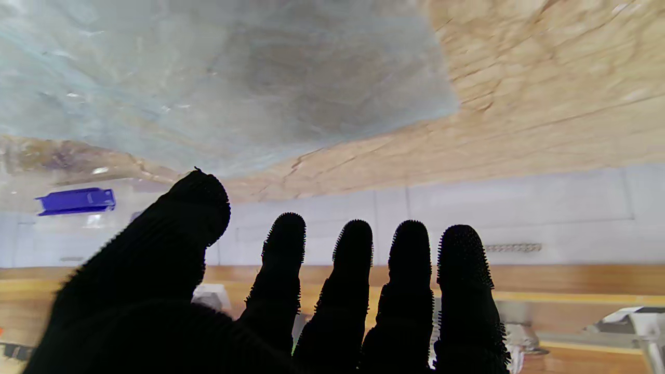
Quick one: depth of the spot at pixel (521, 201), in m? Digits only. 0.369
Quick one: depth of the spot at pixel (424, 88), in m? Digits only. 0.171
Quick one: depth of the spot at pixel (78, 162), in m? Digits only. 0.317
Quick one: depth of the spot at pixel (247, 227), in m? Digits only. 0.577
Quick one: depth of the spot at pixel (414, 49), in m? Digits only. 0.139
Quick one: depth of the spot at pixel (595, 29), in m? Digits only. 0.124
